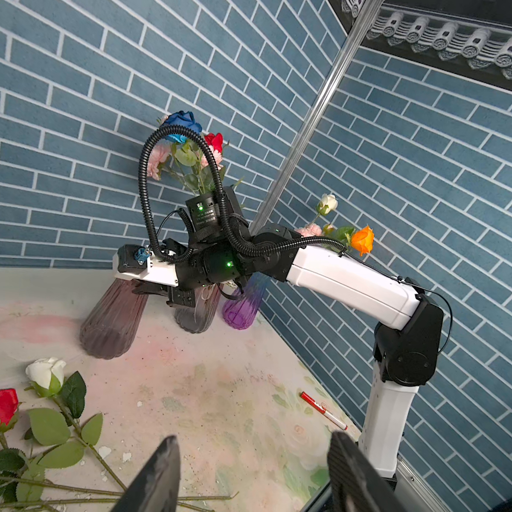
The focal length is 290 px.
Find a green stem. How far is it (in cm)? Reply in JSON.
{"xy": [63, 409], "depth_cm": 46.2}
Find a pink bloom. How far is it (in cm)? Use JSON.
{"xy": [163, 152], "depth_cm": 60.4}
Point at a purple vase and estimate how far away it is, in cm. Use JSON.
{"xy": [240, 310], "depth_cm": 86.6}
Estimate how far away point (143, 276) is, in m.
0.41
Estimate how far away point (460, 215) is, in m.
0.72
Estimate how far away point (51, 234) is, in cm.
68.5
